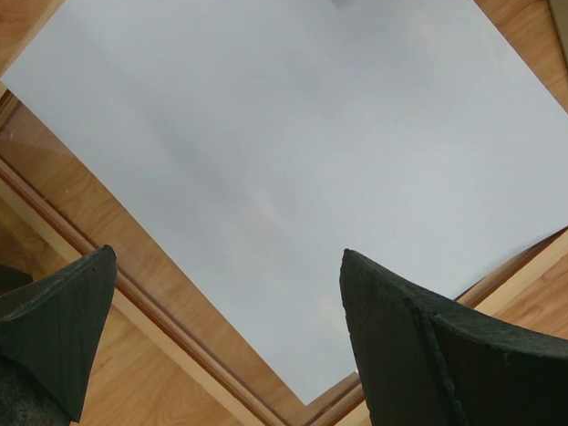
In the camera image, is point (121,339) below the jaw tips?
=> yep
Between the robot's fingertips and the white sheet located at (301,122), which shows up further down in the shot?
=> the robot's fingertips
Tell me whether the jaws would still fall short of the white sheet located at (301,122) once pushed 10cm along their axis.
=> yep
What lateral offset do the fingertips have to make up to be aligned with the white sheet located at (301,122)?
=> 6.0cm right
